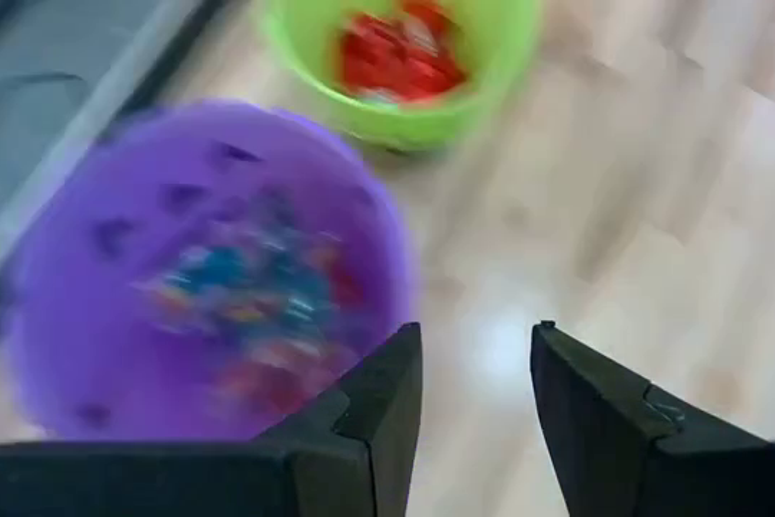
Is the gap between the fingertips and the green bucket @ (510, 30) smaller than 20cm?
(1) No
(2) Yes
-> (1) No
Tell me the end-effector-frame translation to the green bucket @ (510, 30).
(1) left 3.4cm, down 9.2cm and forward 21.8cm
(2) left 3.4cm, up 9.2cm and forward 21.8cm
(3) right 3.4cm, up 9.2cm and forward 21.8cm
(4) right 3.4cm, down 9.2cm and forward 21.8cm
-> (3) right 3.4cm, up 9.2cm and forward 21.8cm
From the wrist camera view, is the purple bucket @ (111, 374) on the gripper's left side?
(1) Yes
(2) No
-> (1) Yes
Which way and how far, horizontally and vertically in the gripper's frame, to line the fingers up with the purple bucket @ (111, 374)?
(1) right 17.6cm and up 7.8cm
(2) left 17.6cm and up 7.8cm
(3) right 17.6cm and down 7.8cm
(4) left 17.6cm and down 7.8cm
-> (4) left 17.6cm and down 7.8cm
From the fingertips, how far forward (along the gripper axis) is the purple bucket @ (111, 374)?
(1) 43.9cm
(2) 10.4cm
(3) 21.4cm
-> (2) 10.4cm
